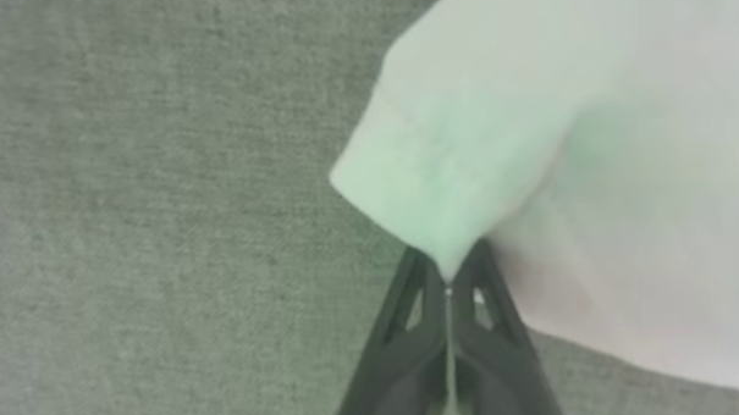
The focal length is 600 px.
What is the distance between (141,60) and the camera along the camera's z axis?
0.414 feet

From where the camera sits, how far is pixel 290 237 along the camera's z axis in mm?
136

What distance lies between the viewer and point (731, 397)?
125 mm

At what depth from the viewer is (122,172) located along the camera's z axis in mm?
138

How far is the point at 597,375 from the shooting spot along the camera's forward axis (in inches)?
5.13

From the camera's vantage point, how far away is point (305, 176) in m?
0.128

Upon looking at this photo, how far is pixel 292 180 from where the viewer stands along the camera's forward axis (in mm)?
130

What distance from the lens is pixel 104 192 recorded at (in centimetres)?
14.1
